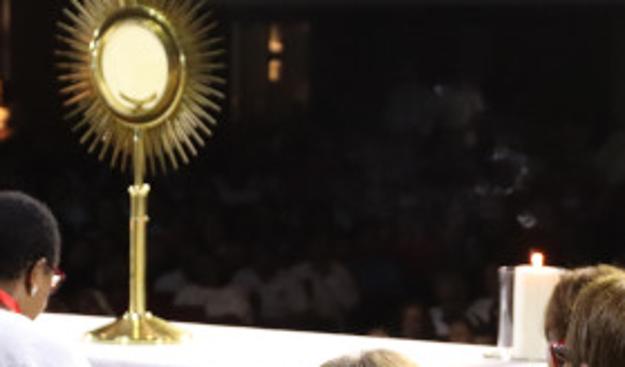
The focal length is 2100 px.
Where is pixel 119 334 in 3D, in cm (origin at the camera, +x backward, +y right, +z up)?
(-435, -40, -31)

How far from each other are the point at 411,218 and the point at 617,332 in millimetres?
7059

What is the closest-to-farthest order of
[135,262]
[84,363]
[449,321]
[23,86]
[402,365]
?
1. [402,365]
2. [84,363]
3. [135,262]
4. [449,321]
5. [23,86]

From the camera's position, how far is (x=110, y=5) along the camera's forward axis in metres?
4.49

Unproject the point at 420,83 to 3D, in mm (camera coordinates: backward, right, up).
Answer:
(-9621, 491, 455)

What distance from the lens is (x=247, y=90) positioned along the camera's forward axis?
9.94m

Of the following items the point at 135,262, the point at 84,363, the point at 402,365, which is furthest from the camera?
the point at 135,262

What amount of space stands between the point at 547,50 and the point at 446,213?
0.84 metres

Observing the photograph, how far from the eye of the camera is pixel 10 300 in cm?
306

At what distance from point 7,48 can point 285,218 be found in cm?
171

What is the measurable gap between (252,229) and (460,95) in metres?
1.14

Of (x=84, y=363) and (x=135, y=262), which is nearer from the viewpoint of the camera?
(x=84, y=363)

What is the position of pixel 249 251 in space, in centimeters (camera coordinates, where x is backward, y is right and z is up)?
(-950, -28, -31)

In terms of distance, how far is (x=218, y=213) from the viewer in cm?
972

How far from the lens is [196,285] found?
9215 millimetres

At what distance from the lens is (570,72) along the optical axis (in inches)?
363

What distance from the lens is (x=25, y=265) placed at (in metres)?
3.06

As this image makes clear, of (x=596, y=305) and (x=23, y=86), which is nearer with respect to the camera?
(x=596, y=305)

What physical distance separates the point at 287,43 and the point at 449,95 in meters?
0.84

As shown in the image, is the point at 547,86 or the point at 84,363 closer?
the point at 84,363

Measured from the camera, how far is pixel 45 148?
10081 millimetres

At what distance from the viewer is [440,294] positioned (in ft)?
29.2

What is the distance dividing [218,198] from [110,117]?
5266 millimetres
